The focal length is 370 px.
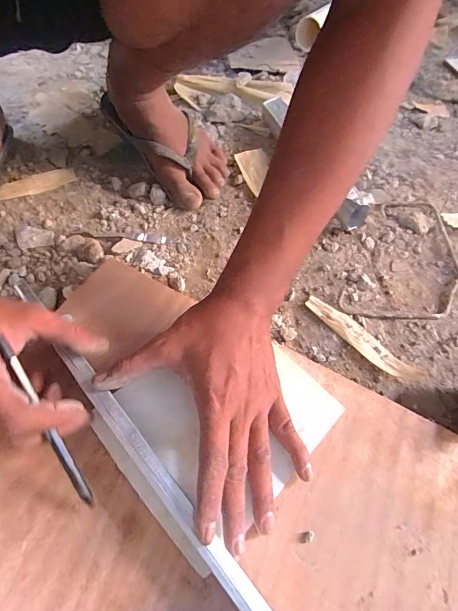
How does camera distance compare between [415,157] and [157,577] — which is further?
[415,157]

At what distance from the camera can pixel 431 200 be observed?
1.610 feet

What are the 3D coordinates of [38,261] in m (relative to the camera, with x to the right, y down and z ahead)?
(-0.224, -0.052, 0.423)

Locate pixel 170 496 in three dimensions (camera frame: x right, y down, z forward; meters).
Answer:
(-0.041, 0.131, 0.259)

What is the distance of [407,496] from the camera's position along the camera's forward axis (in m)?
0.296

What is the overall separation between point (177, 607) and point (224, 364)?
0.530 feet

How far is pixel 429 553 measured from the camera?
0.903 feet

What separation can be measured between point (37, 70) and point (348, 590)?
2.666 ft

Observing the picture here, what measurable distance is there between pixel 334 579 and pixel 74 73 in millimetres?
789

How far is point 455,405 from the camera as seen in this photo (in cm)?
35.6

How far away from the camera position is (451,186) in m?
0.504

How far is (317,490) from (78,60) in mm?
769

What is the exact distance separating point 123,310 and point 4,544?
0.650ft

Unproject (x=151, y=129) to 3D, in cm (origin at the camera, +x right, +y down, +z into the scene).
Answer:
(-9.9, -22.4, 45.0)

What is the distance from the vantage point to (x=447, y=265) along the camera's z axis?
437 millimetres

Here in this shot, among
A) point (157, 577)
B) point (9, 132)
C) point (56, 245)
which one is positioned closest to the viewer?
point (157, 577)

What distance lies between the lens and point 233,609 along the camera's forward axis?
252 mm

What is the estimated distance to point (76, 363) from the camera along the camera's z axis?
30.2 cm

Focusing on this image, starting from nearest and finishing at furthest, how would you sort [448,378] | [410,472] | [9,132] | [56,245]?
[410,472]
[448,378]
[56,245]
[9,132]

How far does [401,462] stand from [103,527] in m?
0.238

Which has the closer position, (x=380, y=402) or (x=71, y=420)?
(x=71, y=420)

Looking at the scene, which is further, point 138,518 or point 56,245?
point 56,245

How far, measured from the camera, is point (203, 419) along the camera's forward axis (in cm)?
26.5
